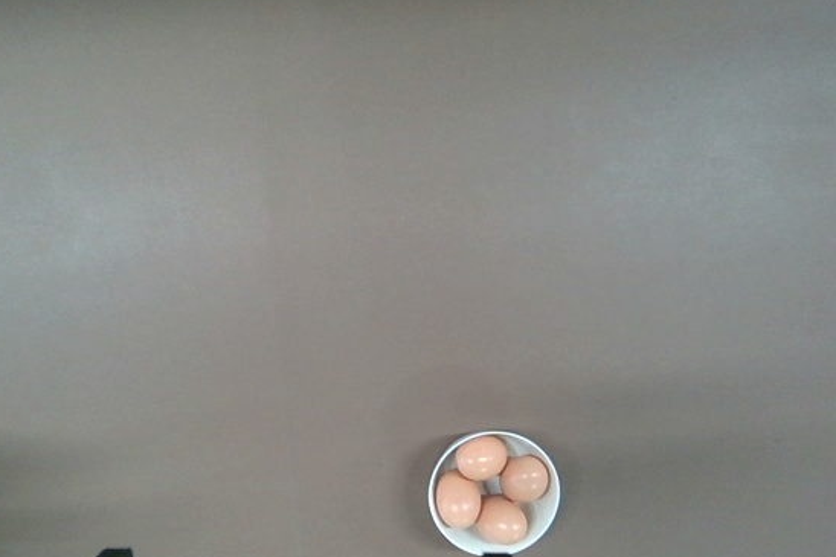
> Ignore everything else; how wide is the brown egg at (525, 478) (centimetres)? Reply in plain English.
The span of the brown egg at (525, 478) from edge to edge is 4.2 cm.
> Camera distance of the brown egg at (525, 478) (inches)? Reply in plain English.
Relative to the camera, the brown egg at (525, 478) sits at a depth of 21.0 in.
